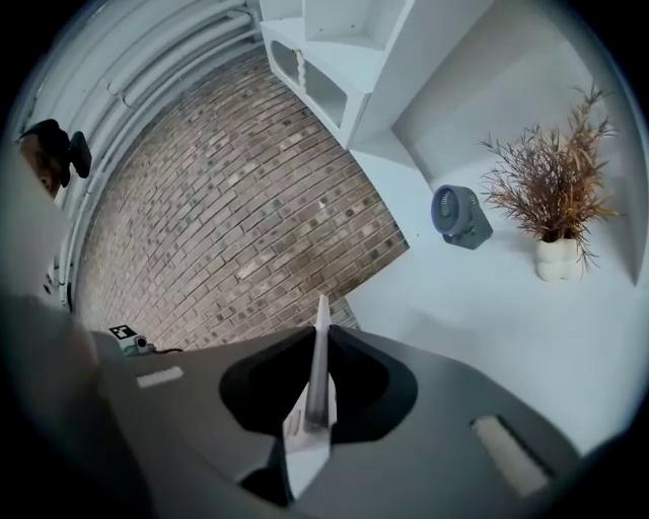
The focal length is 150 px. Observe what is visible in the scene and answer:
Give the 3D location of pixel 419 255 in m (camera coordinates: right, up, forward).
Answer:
(0.359, -0.005, 0.526)

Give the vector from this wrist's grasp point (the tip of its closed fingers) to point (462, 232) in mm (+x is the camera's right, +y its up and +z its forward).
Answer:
(408, 117, 247)

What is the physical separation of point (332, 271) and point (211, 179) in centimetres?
78.3

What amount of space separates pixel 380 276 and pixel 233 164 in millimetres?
875

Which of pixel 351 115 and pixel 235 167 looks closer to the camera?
pixel 351 115

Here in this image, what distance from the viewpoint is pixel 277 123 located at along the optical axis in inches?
25.19

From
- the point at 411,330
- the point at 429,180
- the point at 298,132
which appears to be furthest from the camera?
the point at 298,132

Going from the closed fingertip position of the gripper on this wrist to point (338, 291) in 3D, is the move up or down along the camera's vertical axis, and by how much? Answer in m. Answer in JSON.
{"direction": "down", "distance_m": 0.131}

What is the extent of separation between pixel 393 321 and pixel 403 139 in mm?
749

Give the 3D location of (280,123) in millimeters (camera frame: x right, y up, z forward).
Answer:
(-229, 688, 641)

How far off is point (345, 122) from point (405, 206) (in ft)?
1.32

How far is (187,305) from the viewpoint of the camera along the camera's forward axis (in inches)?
27.32

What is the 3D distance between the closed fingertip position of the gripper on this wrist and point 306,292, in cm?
65.3

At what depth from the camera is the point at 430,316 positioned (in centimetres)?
28.4

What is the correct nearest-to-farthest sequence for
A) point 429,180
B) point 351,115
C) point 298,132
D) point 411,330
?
1. point 411,330
2. point 351,115
3. point 429,180
4. point 298,132

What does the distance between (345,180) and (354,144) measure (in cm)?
18.5

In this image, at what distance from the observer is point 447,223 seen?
38.9 cm

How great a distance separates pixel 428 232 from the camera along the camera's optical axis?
1.995 feet

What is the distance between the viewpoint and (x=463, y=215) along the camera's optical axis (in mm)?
314

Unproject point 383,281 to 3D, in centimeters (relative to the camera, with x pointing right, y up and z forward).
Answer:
(22.3, -10.0, 54.8)

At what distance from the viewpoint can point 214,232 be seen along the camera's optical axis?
673mm

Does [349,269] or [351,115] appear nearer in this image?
[351,115]

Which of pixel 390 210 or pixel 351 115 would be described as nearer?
pixel 351 115

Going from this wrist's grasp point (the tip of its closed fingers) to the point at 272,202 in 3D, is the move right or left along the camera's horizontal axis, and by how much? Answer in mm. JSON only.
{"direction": "left", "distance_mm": 238}

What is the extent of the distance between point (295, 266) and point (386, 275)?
0.41m

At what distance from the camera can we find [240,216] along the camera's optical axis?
0.68 m

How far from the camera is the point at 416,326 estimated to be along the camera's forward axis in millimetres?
289
